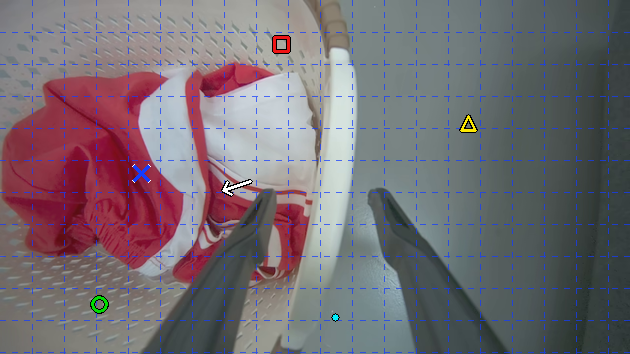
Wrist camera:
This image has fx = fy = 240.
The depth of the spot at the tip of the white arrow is 7.3 inches.
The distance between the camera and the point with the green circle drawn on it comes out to 6.2 inches.
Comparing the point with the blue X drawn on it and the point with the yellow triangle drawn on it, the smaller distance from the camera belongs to the point with the blue X drawn on it.
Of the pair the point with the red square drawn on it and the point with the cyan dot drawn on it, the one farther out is the point with the cyan dot drawn on it.
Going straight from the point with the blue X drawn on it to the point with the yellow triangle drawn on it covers 11.2 inches.
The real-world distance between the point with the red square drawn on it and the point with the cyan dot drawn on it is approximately 8.7 inches.
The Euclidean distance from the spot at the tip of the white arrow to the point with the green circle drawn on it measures 4.5 inches.
